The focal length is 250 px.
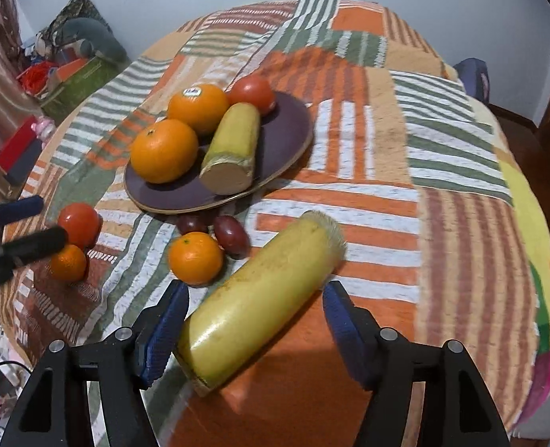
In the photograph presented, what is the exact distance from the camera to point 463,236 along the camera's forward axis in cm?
13.8

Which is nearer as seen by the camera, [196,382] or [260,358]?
[196,382]

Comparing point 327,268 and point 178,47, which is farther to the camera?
point 178,47

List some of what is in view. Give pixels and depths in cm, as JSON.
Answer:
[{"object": "long yellow fruit", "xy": [257, 303], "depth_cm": 10.5}, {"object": "tablecloth", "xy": [460, 240], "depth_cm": 13.7}]

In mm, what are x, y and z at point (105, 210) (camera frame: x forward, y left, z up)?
(204, 170, 14)

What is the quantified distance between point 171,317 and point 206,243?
6.3cm

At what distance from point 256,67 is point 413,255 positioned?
1.093ft

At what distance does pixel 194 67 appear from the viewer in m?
0.374

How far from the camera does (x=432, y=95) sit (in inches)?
9.34

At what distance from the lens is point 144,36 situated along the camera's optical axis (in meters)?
1.008

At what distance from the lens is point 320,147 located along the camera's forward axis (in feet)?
0.667

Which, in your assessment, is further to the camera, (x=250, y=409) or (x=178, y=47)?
(x=178, y=47)

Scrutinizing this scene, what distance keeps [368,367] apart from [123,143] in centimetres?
35.3

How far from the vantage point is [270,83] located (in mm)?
281

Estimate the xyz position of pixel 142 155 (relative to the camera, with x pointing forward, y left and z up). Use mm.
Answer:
(179, 111, 58)

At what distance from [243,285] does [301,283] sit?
0.028 metres

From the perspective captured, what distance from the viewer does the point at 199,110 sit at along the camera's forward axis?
0.204 meters

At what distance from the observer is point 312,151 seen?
0.201 m
